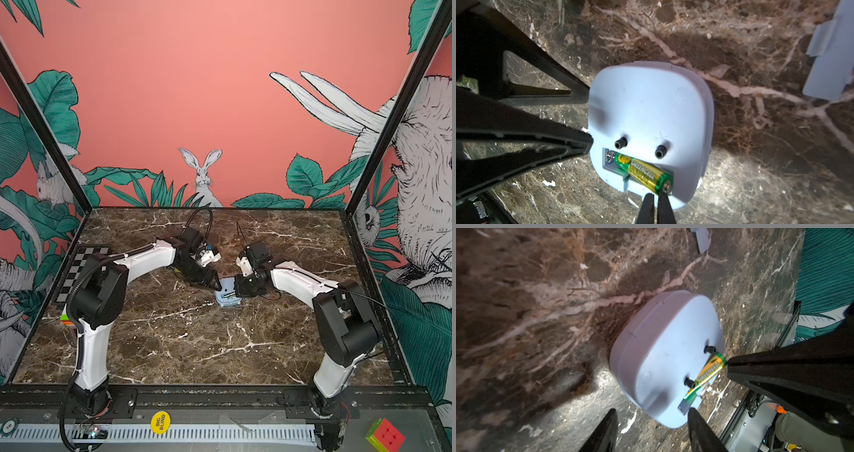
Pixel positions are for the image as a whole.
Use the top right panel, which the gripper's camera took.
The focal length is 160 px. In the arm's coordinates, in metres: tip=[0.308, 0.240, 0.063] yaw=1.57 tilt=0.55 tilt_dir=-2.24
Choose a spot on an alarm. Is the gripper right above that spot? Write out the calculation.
Alarm: pixel (650, 110)
Going straight down, the gripper lands at: (679, 163)
Gap right in the picture ≈ -0.003 m
Gap up in the picture ≈ 0.050 m
Picture right, in the arm's axes = (cos(yaw), sin(yaw)) = (cos(1.57), sin(1.57)) = (0.001, 1.000)
Picture up, in the arm's axes = (-sin(yaw), cos(yaw)) = (-1.000, 0.001)
Move = gap right × picture right + gap up × picture up = -0.003 × (0.001, 1.000) + 0.050 × (-1.000, 0.001) = (-0.050, -0.003) m
Goal = tip + move = (0.308, 0.240) + (-0.050, -0.003) = (0.258, 0.237) m
Distance to move = √((-0.050)² + (-0.003)²) = 0.050 m
Lined up (within 0.02 m)? 0.050 ≥ 0.02, so no
